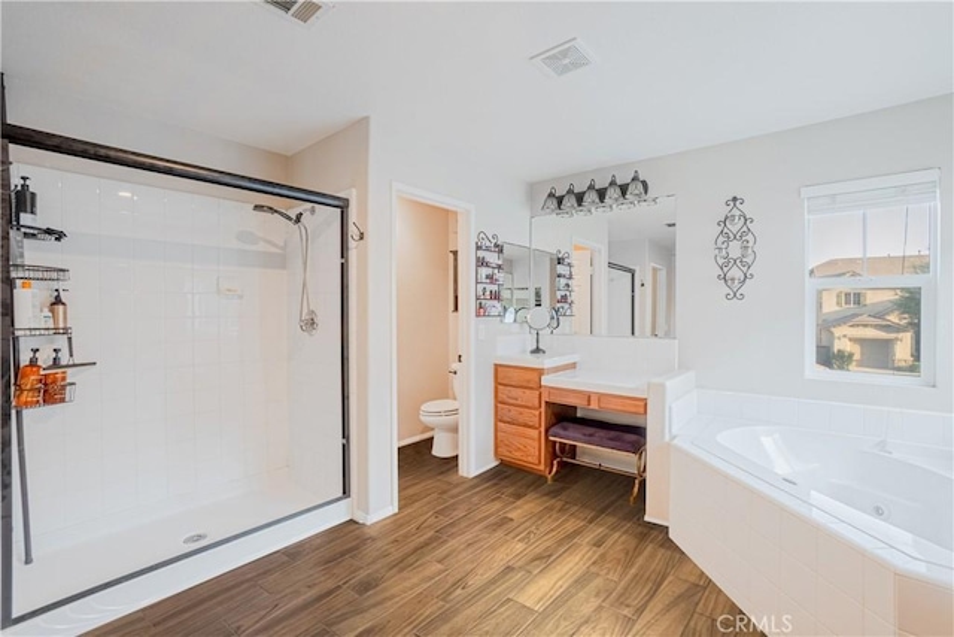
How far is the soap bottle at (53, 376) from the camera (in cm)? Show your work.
Edge pixels: (57, 348), (53, 404)
Physical size: about 27.9 cm
Apparent size = sqrt((57 - 53)^2 + (404 - 348)^2) = 56 px
Focal length: about 430 px
Depth = focal length * physical size / apparent size = 430 * 27.9 / 56 = 214.2 cm
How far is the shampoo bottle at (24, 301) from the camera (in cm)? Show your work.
Edge pixels: (23, 279), (23, 329)
Physical size: about 23.6 cm
Apparent size = 329 - 279 = 50 px
Depth = focal length * physical size / apparent size = 430 * 23.6 / 50 = 203.0 cm
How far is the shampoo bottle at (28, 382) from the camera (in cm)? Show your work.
Edge pixels: (31, 349), (27, 407)
Physical size: about 28.1 cm
Apparent size = sqrt((31 - 27)^2 + (407 - 349)^2) = 58 px
Depth = focal length * physical size / apparent size = 430 * 28.1 / 58 = 208.3 cm
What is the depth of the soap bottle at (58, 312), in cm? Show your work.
Edge pixels: (56, 288), (59, 330)
Physical size: about 21.3 cm
Apparent size = sqrt((59 - 56)^2 + (330 - 288)^2) = 42 px
Depth = focal length * physical size / apparent size = 430 * 21.3 / 42 = 218.1 cm
